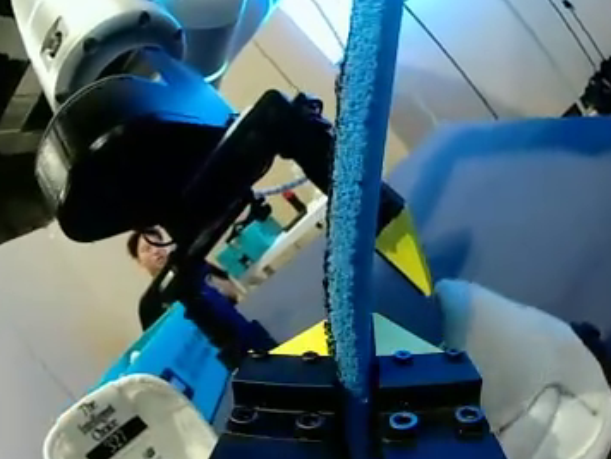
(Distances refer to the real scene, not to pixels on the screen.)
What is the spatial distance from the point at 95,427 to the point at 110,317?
247.0 cm

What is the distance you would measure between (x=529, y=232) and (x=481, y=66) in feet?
6.28

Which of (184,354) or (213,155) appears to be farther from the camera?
(184,354)

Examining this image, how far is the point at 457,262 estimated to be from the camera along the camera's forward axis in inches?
13.62

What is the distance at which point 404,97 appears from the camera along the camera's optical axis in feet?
6.33

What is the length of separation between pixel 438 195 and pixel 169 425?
1.606 ft

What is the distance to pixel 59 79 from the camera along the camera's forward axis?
152mm

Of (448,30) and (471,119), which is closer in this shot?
(448,30)

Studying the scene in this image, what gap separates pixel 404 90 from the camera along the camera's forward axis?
1912 mm

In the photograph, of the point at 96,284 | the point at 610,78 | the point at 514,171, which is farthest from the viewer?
the point at 96,284

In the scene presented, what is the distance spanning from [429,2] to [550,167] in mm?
1852

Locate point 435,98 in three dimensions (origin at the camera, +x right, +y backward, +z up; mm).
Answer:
(739, -1894, 745)

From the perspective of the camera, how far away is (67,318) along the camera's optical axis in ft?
6.35

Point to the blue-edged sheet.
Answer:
(368, 98)

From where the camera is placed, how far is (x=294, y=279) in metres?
0.80

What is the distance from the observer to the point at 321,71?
1964mm

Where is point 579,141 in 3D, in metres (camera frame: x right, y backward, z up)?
(0.295, -0.303, 0.087)

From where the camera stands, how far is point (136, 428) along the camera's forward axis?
141 mm
